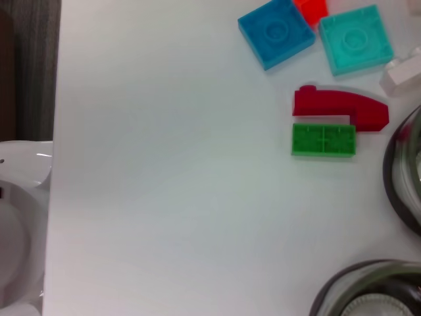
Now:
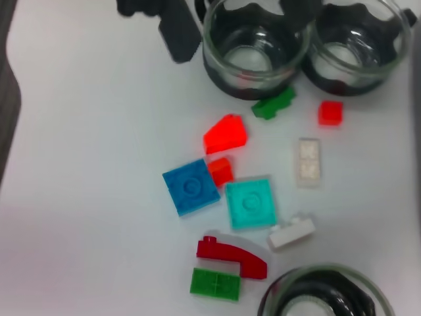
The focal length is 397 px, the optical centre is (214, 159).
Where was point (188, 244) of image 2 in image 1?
[280, 103]
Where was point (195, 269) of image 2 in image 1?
[295, 125]
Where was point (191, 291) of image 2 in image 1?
[293, 152]
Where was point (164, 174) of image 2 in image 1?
[240, 20]
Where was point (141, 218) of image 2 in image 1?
[219, 80]
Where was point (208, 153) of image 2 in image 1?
out of view
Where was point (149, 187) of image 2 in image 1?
[223, 43]
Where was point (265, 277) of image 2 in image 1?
[387, 122]
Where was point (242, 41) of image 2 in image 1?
out of view
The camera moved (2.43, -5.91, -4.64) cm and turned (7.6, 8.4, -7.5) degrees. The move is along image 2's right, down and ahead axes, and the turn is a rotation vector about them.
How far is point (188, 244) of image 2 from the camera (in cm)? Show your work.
In image 1: (280, 103)
Lens distortion: small
With the camera's turn undone = (280, 103) rotated by (-7.6, -8.4, 7.5) degrees = (224, 161)
Shift in y = 161 - 244 = -83 px
Pixels from centre = 161 - 159 = 2 px
Depth = (focal length * move down - pixels from centre * move ahead) / shift = (397 * (-5.91) - 2 * (-4.64)) / (-83) = (-2346.27 - (-9.28)) / (-83) = -2336.99 / (-83) = 28.2 cm
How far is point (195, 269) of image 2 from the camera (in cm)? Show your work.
In image 1: (295, 125)
Lens distortion: small
With the camera's turn undone = (295, 125) rotated by (-7.6, -8.4, 7.5) degrees = (236, 185)
Shift in y = 185 - 269 = -84 px
Pixels from centre = 185 - 159 = 26 px
Depth = (focal length * move down - pixels from centre * move ahead) / shift = (397 * (-5.91) - 26 * (-4.64)) / (-84) = (-2346.27 - (-120.64)) / (-84) = -2225.63 / (-84) = 26.5 cm
